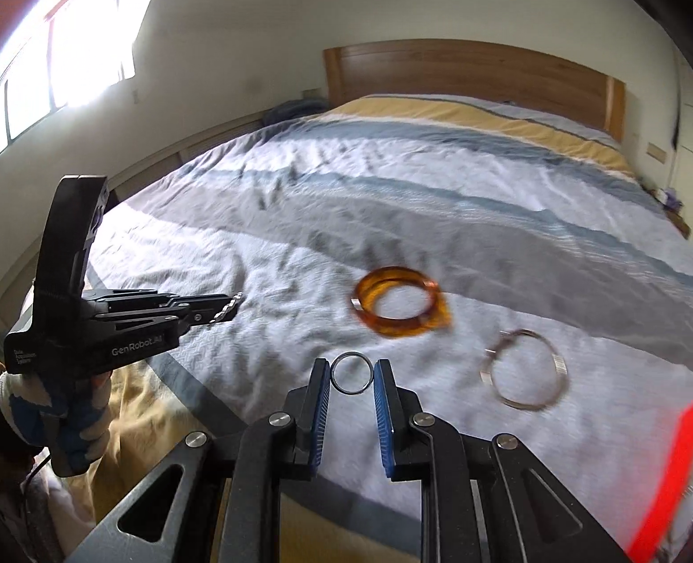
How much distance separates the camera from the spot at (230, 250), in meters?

0.328 m

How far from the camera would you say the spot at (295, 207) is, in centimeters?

40.6 cm

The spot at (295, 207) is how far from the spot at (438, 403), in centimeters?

34.2 cm

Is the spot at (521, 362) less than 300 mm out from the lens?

yes

